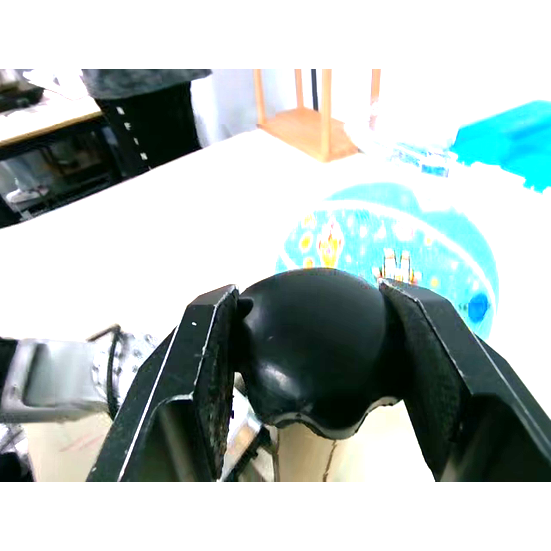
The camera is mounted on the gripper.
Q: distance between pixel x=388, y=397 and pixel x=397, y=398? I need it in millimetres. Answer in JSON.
{"estimate_mm": 4}

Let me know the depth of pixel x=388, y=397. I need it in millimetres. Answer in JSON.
{"estimate_mm": 76}

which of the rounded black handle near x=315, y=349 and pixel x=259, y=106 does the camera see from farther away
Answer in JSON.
{"estimate": "pixel x=259, y=106"}

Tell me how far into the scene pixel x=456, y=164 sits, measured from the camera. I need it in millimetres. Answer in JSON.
{"estimate_mm": 508}

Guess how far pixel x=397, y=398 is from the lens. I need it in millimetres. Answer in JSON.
{"estimate_mm": 78}

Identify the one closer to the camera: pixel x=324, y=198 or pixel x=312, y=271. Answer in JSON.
{"estimate": "pixel x=312, y=271"}

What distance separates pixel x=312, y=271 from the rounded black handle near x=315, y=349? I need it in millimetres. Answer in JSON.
{"estimate_mm": 29}

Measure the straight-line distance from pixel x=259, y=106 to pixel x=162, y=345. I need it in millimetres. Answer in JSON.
{"estimate_mm": 930}

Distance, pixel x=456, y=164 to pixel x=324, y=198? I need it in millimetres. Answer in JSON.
{"estimate_mm": 346}

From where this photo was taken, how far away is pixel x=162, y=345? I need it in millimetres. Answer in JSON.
{"estimate_mm": 67}

